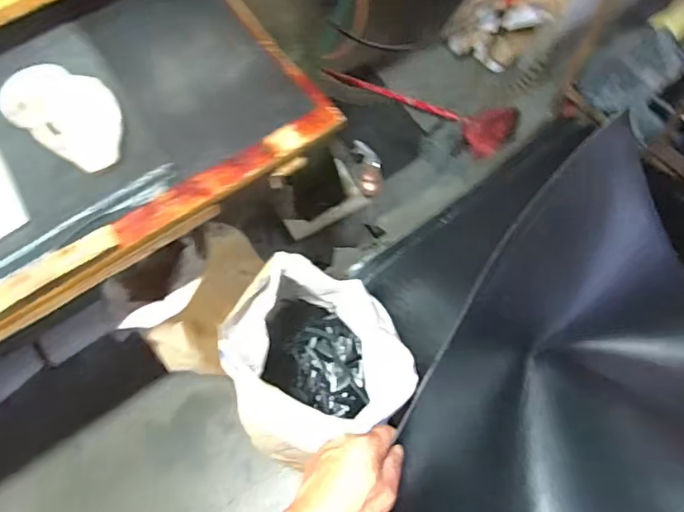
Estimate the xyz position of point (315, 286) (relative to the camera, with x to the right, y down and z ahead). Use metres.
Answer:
(-0.057, 0.065, 1.060)

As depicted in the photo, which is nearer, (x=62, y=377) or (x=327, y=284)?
(x=327, y=284)

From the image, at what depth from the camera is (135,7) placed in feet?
2.639

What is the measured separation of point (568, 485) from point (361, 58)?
162.0 centimetres

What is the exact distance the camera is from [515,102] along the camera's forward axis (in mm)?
1927

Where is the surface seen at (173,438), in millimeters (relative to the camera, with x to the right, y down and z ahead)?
(-471, 510, 1408)

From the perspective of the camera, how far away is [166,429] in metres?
1.419

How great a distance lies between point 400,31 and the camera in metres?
1.992

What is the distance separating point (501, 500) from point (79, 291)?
622mm

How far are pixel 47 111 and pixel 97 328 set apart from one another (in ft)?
3.182

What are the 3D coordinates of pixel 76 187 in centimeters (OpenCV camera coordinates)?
(-39.5, -10.1, 74.7)

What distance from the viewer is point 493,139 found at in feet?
5.378

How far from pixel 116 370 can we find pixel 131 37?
3.676 feet

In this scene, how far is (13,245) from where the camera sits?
0.686m

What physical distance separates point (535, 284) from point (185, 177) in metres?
0.527

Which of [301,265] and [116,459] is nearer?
[301,265]

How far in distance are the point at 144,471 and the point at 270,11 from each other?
1.219 meters

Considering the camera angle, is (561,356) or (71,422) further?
(71,422)

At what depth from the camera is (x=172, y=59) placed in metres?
0.776

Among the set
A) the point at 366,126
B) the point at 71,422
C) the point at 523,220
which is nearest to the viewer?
the point at 523,220

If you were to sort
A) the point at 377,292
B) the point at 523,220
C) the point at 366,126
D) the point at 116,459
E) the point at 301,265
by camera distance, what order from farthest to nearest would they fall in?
the point at 366,126, the point at 116,459, the point at 377,292, the point at 301,265, the point at 523,220

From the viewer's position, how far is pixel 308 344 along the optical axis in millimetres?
1195

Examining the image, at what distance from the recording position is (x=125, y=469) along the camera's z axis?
1392mm
